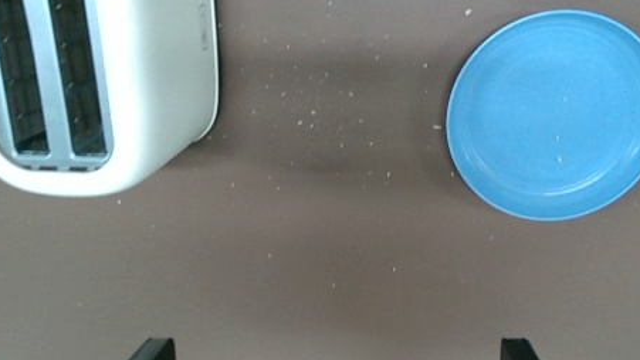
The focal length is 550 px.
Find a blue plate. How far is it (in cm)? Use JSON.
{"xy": [556, 114], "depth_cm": 51.1}
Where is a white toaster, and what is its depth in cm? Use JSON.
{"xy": [145, 9], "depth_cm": 36.4}
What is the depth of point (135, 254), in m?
0.59
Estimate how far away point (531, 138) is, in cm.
51.9
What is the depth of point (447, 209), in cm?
55.6
